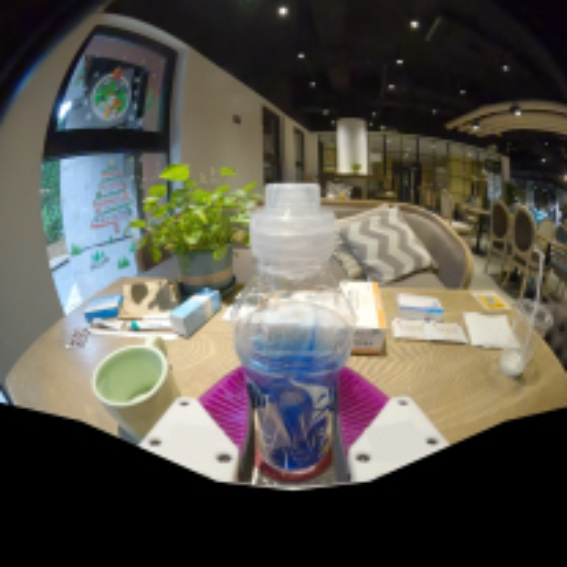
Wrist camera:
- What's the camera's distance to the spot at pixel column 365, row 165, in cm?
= 451
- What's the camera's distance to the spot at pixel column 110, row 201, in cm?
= 113
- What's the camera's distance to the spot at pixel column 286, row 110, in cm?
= 379
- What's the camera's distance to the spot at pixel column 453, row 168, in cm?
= 455
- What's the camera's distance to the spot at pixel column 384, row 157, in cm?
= 505
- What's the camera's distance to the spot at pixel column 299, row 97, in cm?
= 389
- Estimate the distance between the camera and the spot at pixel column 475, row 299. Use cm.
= 44
